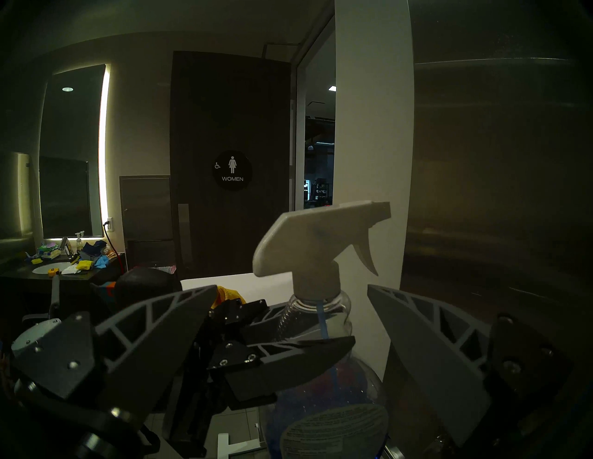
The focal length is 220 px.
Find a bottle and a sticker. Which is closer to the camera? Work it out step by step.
Bottle: at (334, 416), depth ~ 13.2 cm
Sticker: at (231, 168), depth ~ 169.8 cm
Depths: 13.2 < 169.8
Answer: bottle
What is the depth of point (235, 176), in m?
1.720
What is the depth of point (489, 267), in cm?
15.3
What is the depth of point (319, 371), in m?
0.126
